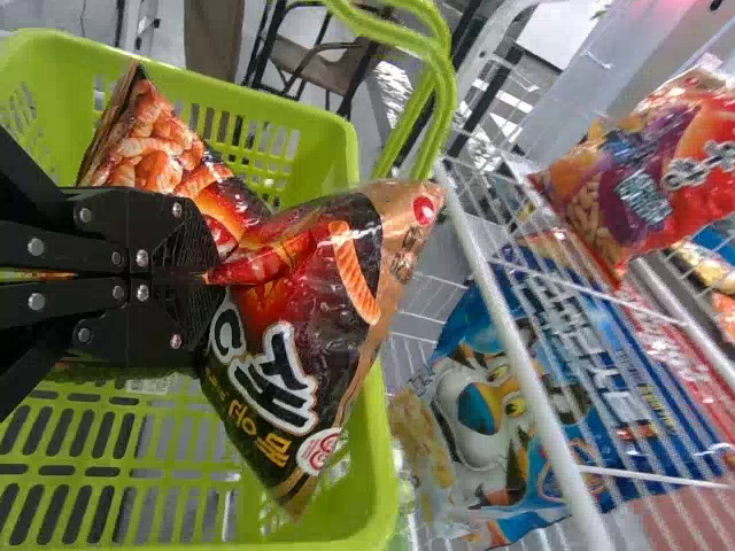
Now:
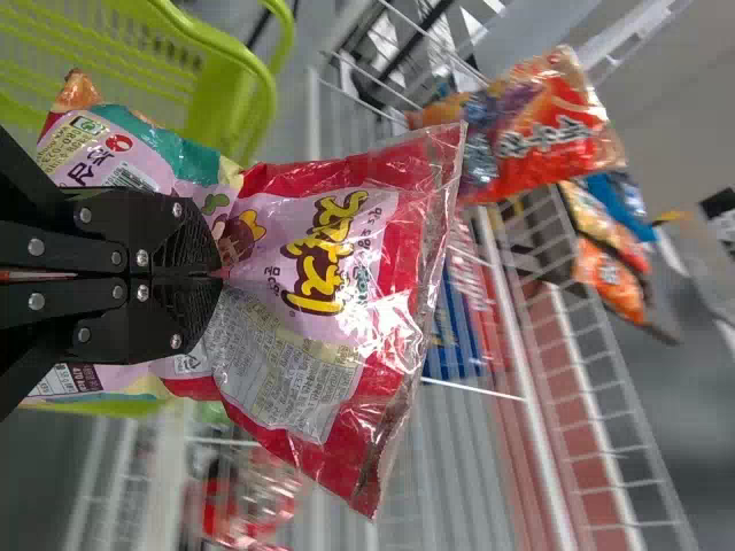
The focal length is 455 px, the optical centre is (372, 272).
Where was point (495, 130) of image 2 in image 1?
[659, 161]
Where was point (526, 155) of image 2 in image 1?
[705, 180]
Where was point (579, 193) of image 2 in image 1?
[690, 247]
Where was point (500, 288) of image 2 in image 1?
[710, 347]
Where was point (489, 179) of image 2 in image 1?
[663, 218]
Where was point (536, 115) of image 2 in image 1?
[705, 134]
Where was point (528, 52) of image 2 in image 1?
[575, 130]
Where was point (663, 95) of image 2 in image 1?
out of view
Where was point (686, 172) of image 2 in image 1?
out of view
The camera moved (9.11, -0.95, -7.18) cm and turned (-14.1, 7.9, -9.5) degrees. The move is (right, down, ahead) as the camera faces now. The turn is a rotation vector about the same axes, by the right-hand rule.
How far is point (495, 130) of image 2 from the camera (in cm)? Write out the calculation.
In image 1: (659, 161)
Lens distortion: small
Corrected for the turn = (659, 161) rotated by (14.1, -7.9, 9.5) degrees = (619, 93)
Parallax in x = 619 - 495 = 124 px
Pixels from centre = 619 - 372 = 247 px
Depth = (focal length × move right - pixels from centre × move ahead) / parallax = (455 × 9.11 - 247 × (-7.18)) / 124 = (4145.05 - (-1773.46)) / 124 = 5918.51 / 124 = 47.7 cm
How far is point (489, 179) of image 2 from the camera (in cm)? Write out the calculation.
In image 1: (663, 218)
Lens distortion: small
Corrected for the turn = (663, 218) rotated by (14.1, -7.9, 9.5) degrees = (606, 152)
Parallax in x = 606 - 489 = 117 px
Pixels from centre = 606 - 372 = 234 px
Depth = (focal length × move right - pixels from centre × move ahead) / parallax = (455 × 9.11 - 234 × (-7.18)) / 117 = (4145.05 - (-1680.12)) / 117 = 5825.17 / 117 = 49.8 cm
